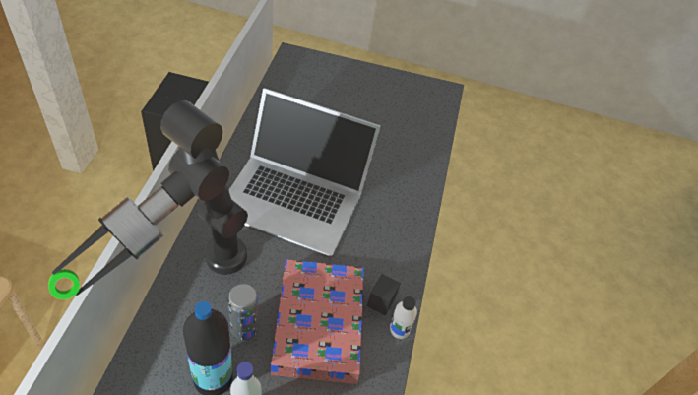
the box near 319,322–the laptop near 304,171 distance:
1.6 feet
viewer distance to the box near 319,322:
4.7 feet
farther target (pixel 215,370, the laptop near 304,171):
the laptop near 304,171
range to pixel 444,234:
9.3 feet
